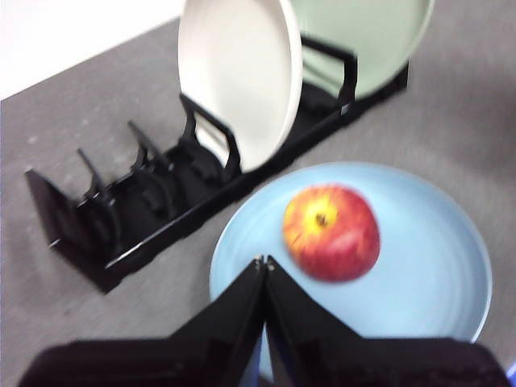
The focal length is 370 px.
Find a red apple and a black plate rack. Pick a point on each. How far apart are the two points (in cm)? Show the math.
Red apple: pixel (332, 234), depth ≈ 24.7 cm
Black plate rack: pixel (137, 218), depth ≈ 35.5 cm
Gap across the image ≈ 16.9 cm
Depth gap = 35.5 − 24.7 = 10.8 cm
Straight-line distance = √(gap across the image² + depth gap²) = √(16.9² + 10.8²) = 20.1 cm
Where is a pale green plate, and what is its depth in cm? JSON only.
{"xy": [363, 37], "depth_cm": 39.2}
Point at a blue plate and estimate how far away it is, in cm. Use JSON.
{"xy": [435, 267], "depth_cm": 27.1}
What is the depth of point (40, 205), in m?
0.31
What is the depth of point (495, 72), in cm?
41.3
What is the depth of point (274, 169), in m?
0.38
